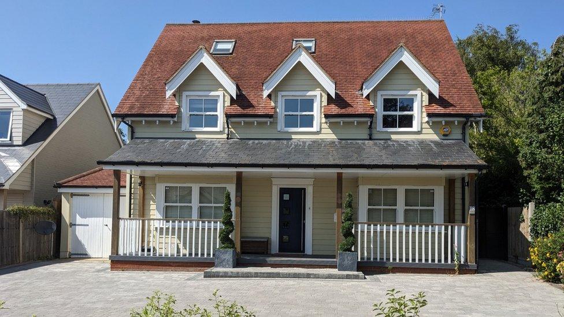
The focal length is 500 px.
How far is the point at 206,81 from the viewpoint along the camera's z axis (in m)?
17.5

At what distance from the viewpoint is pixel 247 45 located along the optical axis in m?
20.3

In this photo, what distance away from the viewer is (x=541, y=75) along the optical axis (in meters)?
15.2

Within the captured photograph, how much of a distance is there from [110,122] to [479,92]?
1943cm

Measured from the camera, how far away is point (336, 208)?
16.1m

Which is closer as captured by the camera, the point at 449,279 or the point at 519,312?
the point at 519,312

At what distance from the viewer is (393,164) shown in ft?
46.9

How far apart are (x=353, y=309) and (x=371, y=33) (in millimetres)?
13490

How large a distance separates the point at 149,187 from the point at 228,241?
4.40 meters

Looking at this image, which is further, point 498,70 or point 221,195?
point 498,70

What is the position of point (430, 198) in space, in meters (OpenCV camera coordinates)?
(4.90, 1.33, 16.48)

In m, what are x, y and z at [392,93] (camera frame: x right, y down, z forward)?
(3.75, -2.19, 16.95)

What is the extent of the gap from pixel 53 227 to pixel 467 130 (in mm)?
14610

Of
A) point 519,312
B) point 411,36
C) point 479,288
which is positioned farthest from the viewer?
point 411,36

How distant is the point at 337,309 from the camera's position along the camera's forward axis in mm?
9922

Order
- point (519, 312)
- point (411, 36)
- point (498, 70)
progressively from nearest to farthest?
point (519, 312), point (411, 36), point (498, 70)

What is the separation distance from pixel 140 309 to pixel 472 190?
9.77 meters

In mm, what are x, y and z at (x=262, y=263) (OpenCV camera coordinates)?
(-599, 3160, 15031)

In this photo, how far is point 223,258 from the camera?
14492mm

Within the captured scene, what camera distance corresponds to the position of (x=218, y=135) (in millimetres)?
17359

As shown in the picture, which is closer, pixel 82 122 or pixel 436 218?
pixel 436 218

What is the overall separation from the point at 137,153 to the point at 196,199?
2.61 meters

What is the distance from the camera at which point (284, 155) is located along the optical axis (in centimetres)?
1545
